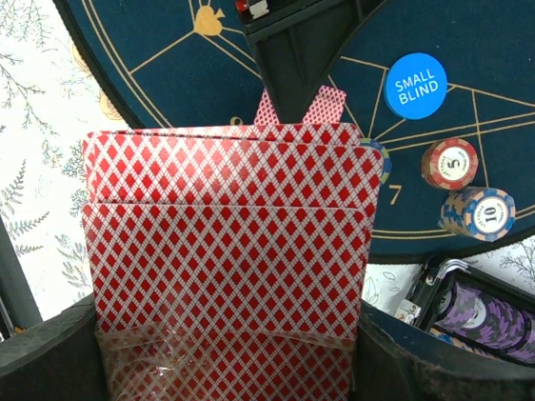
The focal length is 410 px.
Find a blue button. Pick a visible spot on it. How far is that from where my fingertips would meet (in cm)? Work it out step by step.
Where the fingertips would meet: pixel (223, 284), depth: about 14.9 cm
Blue button: pixel (416, 86), depth: about 32.1 cm
Ahead = object depth - fingertip depth = 32.1 - 14.9 = 17.2 cm
Right of the fingertips: about 15.1 cm
Down from the fingertips: about -13.4 cm
Distance = sqrt(ahead^2 + right^2 + down^2) = sqrt(17.2^2 + 15.1^2 + (-13.4)^2) = 26.5 cm
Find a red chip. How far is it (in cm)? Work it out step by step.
Location: (449, 162)
Edge pixels: (422, 164), (478, 164)
Span in the image = 478 - 422 = 56 px
Physical span: about 4.3 cm
Depth = focal length * physical span / span in the image = 410 * 4.3 / 56 = 31.5 cm
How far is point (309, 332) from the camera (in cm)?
9.8
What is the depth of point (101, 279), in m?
0.10
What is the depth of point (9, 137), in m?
0.31
